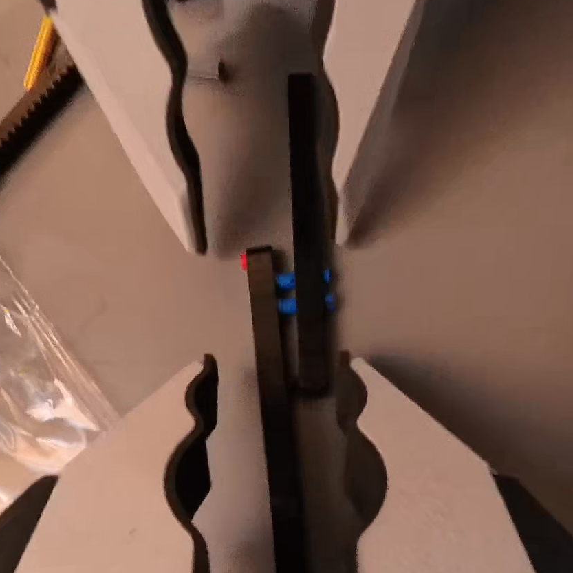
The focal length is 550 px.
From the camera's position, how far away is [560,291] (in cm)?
16.5

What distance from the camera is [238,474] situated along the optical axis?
0.15 m

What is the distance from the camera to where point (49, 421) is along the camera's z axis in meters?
0.17

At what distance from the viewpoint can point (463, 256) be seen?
0.17 m

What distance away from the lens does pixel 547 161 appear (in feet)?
0.59

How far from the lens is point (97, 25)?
0.435ft

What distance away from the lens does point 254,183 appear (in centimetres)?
18.9
